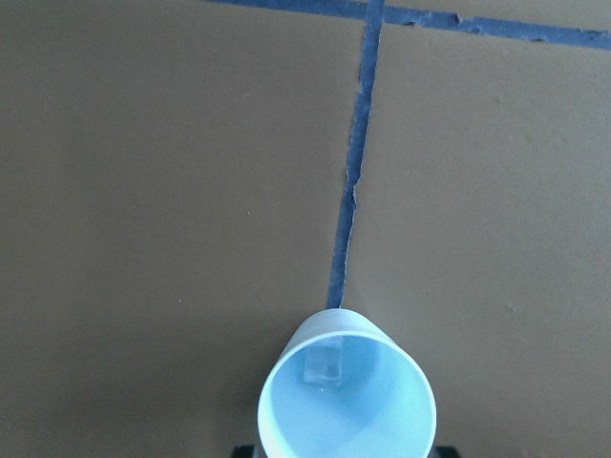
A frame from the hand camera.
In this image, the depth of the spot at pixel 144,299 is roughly 27 cm.
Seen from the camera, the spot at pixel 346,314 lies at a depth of 25 cm.
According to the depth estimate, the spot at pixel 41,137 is 27 cm from the camera.
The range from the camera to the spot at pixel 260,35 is 26 cm.
